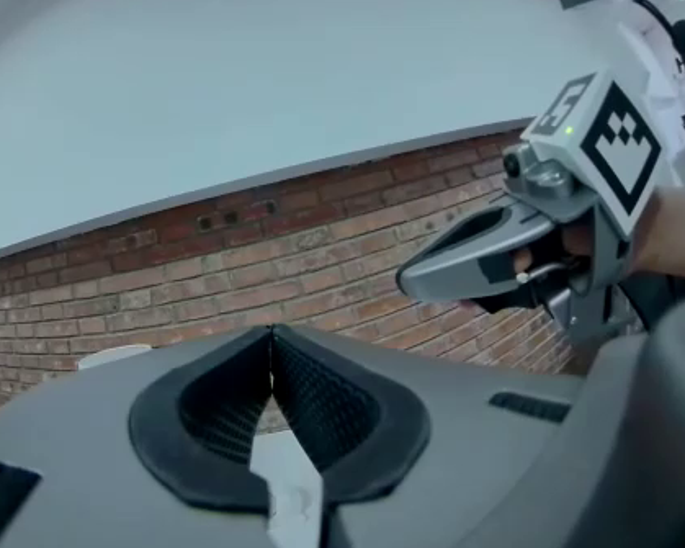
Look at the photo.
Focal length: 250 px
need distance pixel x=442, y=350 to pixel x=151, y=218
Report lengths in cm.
approx 96.9cm
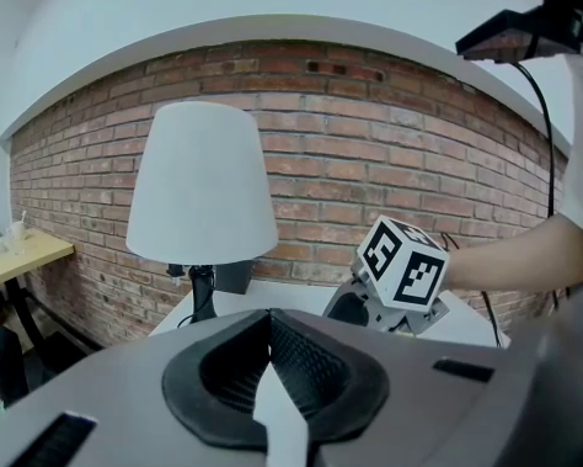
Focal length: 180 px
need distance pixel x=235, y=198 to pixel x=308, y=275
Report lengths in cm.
approx 41.0cm
